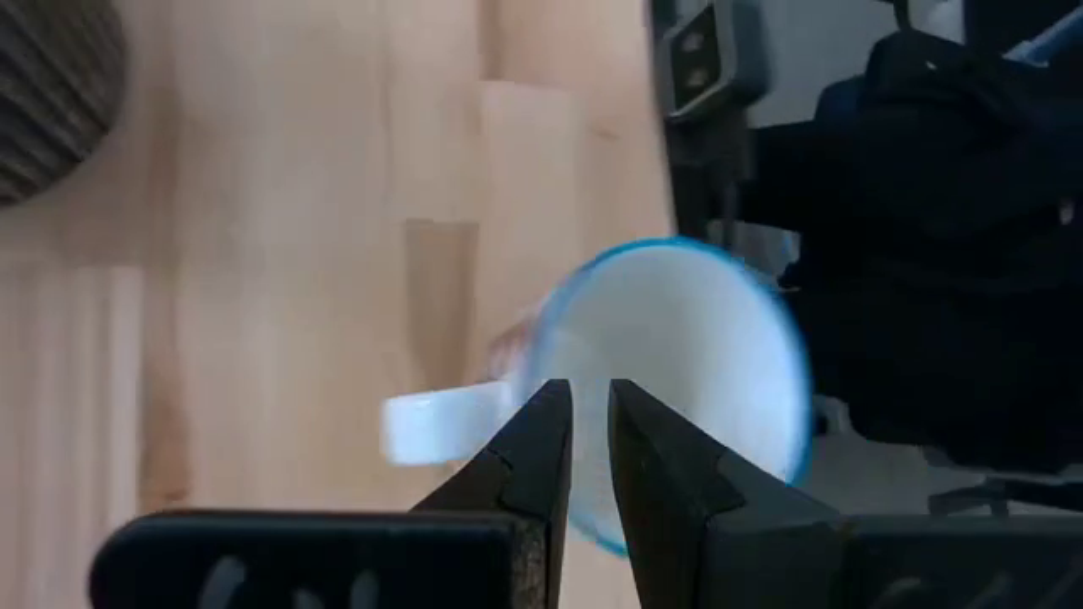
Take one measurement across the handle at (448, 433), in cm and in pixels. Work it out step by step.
Physical size ~ 1.8 cm
Edges: (441, 389), (453, 460)
Size in pixels = sqrt((453 - 441)**2 + (460 - 389)**2) = 72 px
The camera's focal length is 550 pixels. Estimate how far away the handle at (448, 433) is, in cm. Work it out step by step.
Distance from the camera = focal length * physical size / size in pixels = 550 * 1.8 / 72 = 13.8 cm
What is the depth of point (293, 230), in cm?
21.8
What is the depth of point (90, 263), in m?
0.193
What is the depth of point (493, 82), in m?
0.258
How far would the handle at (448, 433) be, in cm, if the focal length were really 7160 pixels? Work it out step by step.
Distance from the camera = focal length * physical size / size in pixels = 7160 * 1.8 / 72 = 179.0 cm
